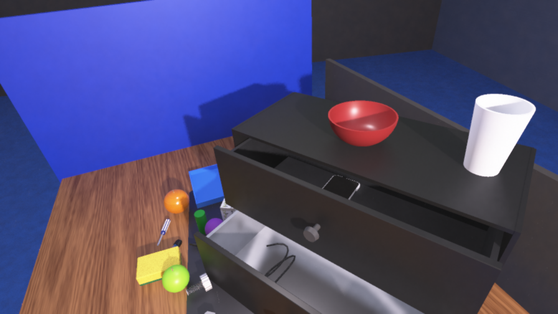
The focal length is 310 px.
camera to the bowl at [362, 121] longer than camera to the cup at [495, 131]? yes
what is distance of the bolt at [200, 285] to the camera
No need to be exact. roughly 712 millimetres
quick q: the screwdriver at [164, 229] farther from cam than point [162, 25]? no
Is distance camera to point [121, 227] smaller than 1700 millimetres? yes
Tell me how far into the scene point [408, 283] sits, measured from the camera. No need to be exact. roughly 465 millimetres
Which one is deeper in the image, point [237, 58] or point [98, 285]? point [237, 58]
